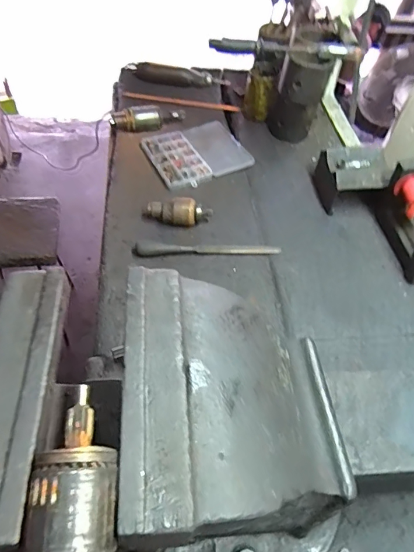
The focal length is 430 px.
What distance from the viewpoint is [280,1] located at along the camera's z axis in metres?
0.954

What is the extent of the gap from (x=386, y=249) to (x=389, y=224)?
5.2cm

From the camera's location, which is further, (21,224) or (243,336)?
(21,224)

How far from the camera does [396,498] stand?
55.1 centimetres

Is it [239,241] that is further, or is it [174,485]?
[239,241]

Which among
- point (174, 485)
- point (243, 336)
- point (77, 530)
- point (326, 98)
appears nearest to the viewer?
point (77, 530)

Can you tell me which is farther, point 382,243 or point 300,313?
point 382,243

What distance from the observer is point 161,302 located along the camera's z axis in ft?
1.198

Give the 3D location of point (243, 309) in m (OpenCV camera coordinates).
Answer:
(0.033, 0.029, 0.398)

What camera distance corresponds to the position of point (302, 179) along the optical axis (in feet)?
2.984

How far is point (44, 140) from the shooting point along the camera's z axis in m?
2.267

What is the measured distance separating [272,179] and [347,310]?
34.1 centimetres

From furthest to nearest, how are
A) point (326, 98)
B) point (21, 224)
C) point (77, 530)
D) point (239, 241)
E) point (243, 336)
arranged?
point (21, 224) > point (326, 98) > point (239, 241) > point (243, 336) > point (77, 530)

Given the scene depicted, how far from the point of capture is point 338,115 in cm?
103.0

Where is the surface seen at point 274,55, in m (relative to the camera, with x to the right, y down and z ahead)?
(0.159, -0.516, 0.972)

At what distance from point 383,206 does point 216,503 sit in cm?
69.9

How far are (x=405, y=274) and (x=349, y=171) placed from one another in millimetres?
216

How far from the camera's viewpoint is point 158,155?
0.901m

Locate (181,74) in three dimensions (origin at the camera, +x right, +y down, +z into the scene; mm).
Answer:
(-68, -544, 1121)

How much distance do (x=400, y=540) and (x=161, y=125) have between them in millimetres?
876

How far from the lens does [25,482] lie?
0.887ft

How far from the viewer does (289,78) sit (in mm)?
790

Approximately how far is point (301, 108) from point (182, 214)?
15.54 inches
